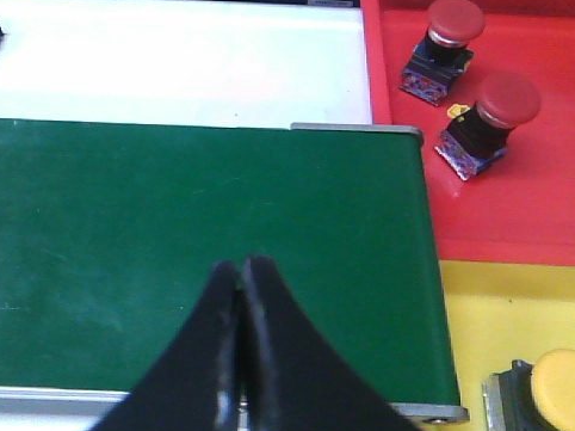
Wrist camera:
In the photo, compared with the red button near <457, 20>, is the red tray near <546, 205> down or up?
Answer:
down
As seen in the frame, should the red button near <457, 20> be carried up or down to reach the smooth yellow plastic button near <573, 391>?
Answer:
down
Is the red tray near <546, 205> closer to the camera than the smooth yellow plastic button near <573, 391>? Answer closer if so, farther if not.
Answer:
farther
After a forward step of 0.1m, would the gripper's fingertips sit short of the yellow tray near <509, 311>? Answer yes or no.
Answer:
Yes
